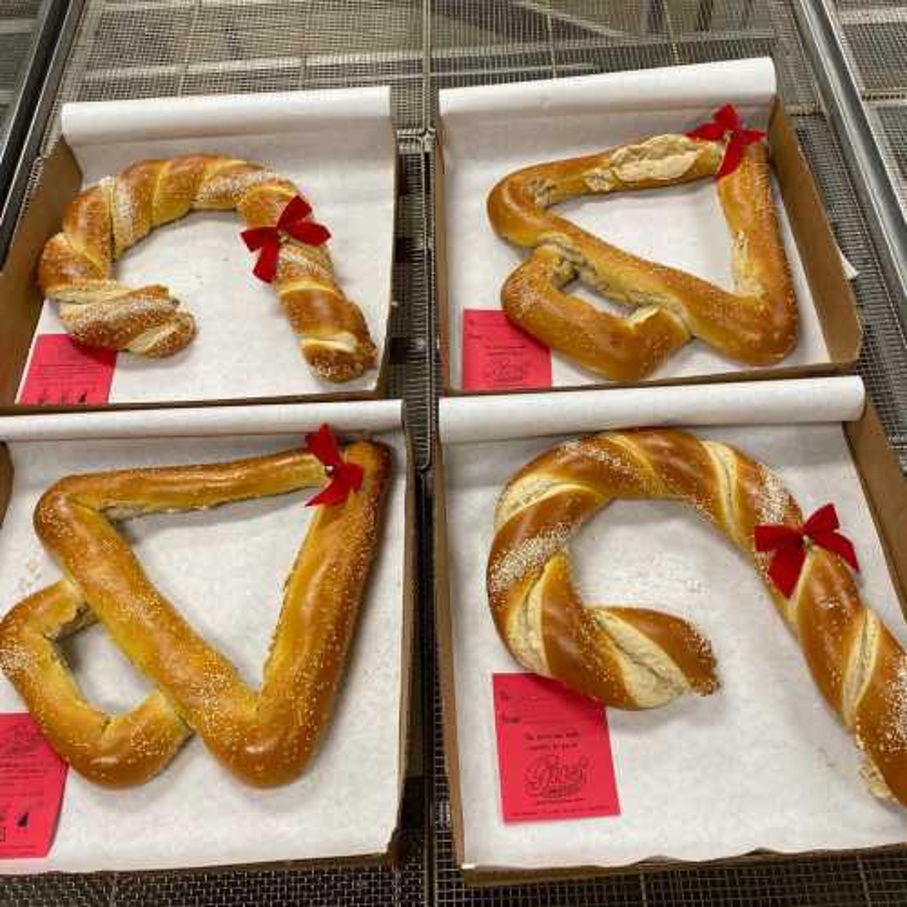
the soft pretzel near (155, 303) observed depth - 46.0 inches
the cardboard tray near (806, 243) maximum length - 15.1 inches
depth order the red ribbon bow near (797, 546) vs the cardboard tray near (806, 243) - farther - the cardboard tray
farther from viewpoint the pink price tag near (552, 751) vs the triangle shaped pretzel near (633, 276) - the triangle shaped pretzel
